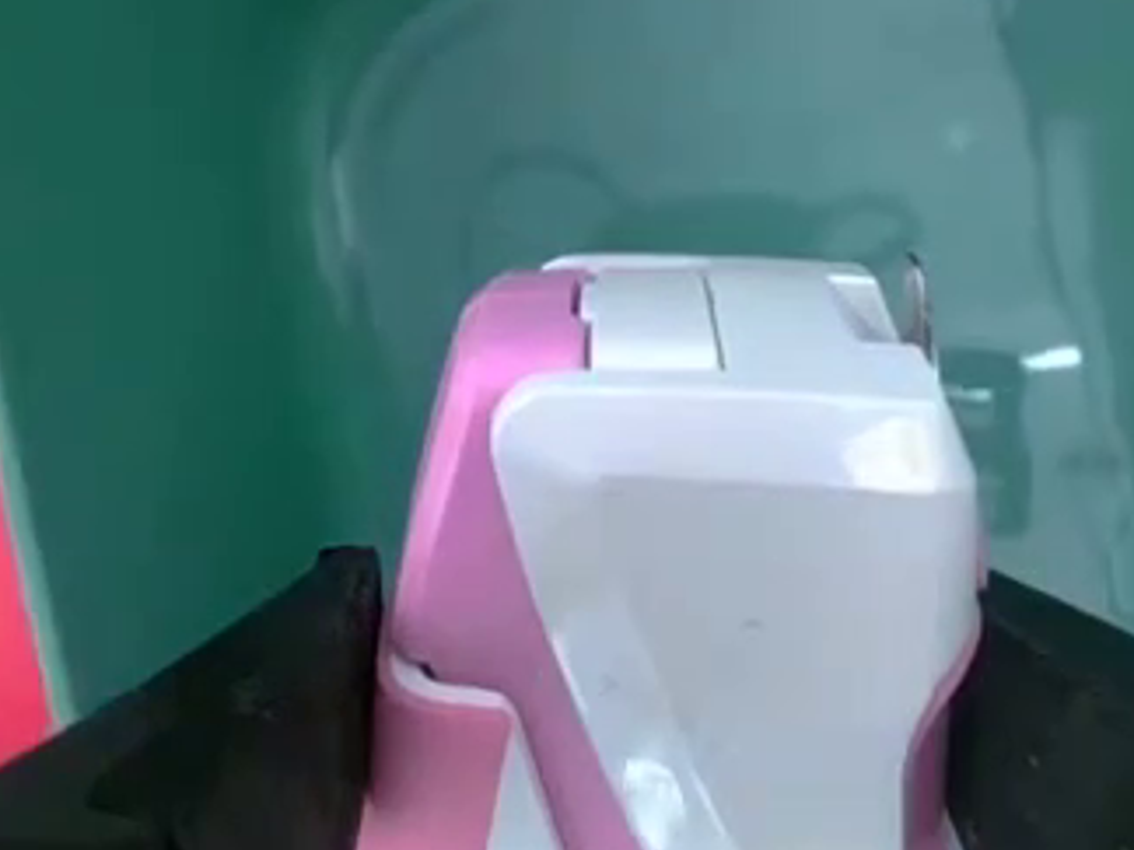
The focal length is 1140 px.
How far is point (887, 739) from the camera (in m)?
0.083
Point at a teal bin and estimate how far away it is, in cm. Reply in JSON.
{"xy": [288, 47], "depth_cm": 17.5}
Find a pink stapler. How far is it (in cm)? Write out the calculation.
Pixel: (687, 624)
Edge pixels: (388, 633), (961, 673)
Size in pixels = sqrt((961 - 388)**2 + (673 - 633)**2) = 574 px
Physical size ~ 4.4 cm
Distance = focal length * physical size / size in pixels = 1140 * 4.4 / 574 = 8.7 cm
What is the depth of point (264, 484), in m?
0.169
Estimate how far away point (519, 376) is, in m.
0.084
